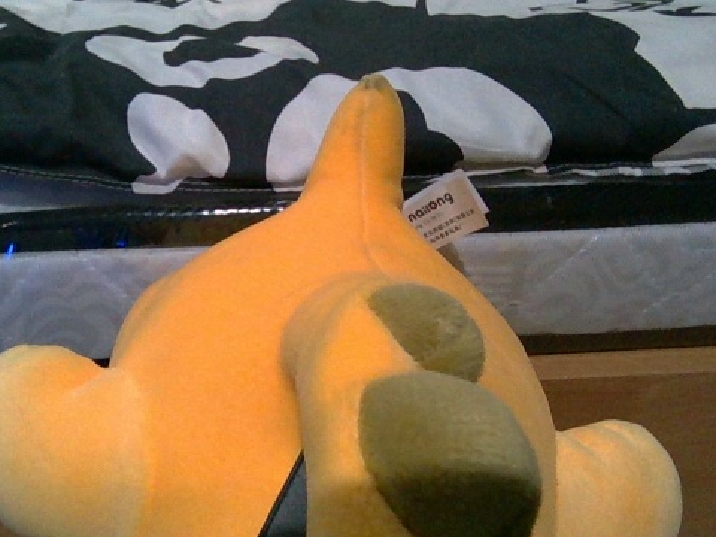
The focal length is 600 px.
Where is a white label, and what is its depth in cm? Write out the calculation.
Pixel: (449, 211)
Opposite edges: (430, 185), (459, 234)
Span in the image = sqrt((459 - 430)^2 + (234 - 185)^2) = 57 px
Actual span ≈ 2.2 cm
Depth = focal length * actual span / span in the image = 600 * 2.2 / 57 = 23.2 cm
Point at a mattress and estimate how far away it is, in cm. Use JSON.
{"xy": [64, 115], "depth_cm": 23.8}
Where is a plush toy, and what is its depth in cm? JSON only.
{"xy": [319, 334], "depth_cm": 8.0}
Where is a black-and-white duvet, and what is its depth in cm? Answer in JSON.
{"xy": [148, 63], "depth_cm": 28.3}
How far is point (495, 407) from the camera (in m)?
0.063
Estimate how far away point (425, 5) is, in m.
0.424
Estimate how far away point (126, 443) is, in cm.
11.9
